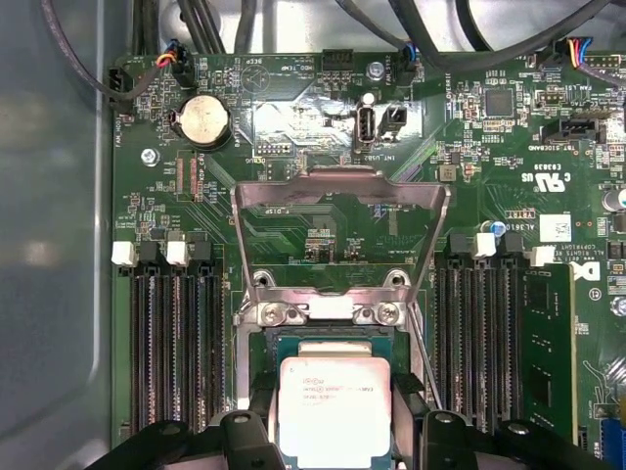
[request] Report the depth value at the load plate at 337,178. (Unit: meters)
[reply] 0.162 meters.
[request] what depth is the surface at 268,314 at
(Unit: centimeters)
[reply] 15.7 centimeters.
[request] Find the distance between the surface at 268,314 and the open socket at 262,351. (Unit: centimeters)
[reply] 1.6 centimeters.
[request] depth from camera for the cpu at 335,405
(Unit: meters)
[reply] 0.149 meters.
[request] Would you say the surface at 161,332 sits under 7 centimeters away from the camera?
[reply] No.
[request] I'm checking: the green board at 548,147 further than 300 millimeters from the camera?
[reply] No.
